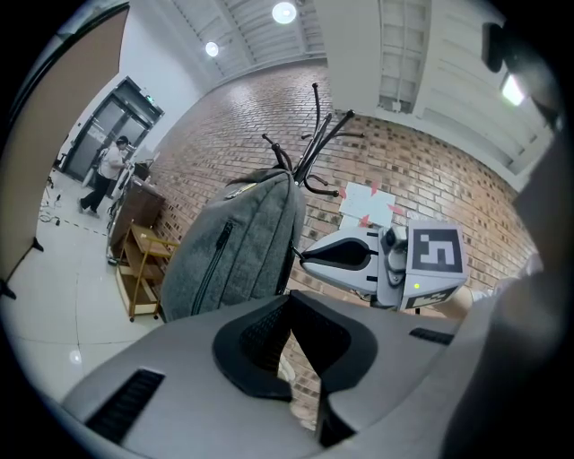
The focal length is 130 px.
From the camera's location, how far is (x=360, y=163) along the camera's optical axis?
78.3cm

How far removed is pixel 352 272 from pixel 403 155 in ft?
3.52

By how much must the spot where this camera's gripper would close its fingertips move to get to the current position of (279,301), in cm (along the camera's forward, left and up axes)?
(-2.1, 1.4, 0.1)

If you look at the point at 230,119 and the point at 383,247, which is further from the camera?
the point at 230,119

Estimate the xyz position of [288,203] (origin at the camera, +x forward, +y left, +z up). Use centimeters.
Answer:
(21.0, -0.1, 3.7)

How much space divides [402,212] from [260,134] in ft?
4.39

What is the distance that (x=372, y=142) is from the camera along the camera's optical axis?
0.80 meters

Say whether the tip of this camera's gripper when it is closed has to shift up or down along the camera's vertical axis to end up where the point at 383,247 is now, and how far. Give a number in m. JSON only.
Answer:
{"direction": "up", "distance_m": 0.028}

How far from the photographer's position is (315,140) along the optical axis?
43.6 cm

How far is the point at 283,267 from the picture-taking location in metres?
0.20

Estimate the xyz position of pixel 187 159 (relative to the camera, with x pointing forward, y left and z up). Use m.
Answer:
(1.461, 1.340, 0.923)

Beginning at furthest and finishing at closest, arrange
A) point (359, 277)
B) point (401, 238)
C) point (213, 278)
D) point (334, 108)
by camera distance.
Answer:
point (334, 108) > point (213, 278) > point (359, 277) > point (401, 238)

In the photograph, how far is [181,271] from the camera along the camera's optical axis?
0.19 metres

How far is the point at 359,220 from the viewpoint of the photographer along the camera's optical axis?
68.1 cm

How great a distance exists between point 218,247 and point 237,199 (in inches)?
3.40

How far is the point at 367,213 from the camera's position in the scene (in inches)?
26.66

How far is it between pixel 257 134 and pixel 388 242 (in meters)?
1.46

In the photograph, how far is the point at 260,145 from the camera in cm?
109.3

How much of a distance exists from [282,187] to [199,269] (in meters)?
0.18

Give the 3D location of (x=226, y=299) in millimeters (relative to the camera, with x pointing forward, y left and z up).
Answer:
(161, 82, -98)

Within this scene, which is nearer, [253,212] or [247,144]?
[253,212]

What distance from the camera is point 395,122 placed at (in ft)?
2.62

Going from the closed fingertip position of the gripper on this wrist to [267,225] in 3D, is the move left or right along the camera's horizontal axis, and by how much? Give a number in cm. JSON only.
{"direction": "left", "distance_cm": 3.7}

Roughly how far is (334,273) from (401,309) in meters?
0.09

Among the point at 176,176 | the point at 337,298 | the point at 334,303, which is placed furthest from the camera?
the point at 176,176

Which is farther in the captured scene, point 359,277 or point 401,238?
point 359,277

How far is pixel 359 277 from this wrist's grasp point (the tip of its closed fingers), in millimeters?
86
